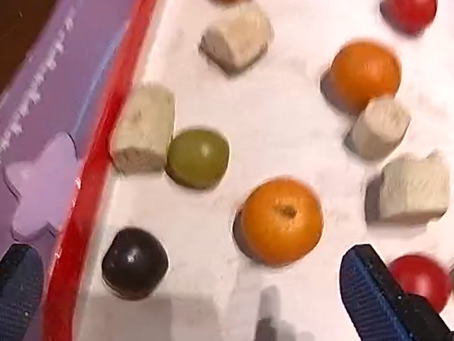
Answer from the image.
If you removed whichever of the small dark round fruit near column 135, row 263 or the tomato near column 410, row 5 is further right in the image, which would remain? the small dark round fruit
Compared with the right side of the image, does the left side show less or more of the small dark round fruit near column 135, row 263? more
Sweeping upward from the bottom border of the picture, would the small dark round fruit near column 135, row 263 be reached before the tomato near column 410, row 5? yes
